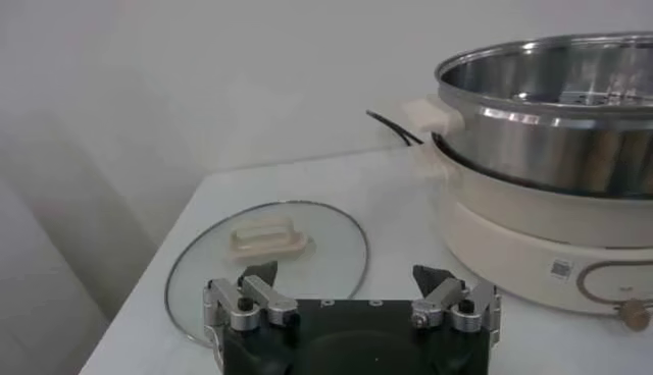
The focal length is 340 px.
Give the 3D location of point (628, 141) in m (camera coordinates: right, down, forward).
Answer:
(0.205, -0.033, 0.227)

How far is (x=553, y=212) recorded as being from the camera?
0.907 feet

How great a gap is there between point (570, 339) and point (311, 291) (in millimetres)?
265

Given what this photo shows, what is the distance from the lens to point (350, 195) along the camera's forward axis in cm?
58.7

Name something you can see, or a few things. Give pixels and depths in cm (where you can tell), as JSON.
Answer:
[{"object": "steamer", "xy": [551, 113], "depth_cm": 24.3}, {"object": "glass lid", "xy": [267, 255]}]

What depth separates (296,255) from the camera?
1.529 feet

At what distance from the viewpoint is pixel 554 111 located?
0.241 meters

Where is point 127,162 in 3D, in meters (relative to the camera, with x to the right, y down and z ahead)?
(-0.442, -0.058, 0.732)

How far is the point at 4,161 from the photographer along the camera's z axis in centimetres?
72.6

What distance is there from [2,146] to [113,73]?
1.045 ft

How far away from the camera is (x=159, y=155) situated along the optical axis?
2.376 ft

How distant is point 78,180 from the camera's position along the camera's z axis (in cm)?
75.2

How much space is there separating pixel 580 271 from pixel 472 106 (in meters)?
0.173

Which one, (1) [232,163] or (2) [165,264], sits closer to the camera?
(2) [165,264]

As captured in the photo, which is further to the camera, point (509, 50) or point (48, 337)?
point (48, 337)

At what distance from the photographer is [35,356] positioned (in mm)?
627

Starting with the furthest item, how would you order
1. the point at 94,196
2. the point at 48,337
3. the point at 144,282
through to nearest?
the point at 94,196 → the point at 48,337 → the point at 144,282

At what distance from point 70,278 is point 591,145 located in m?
0.924
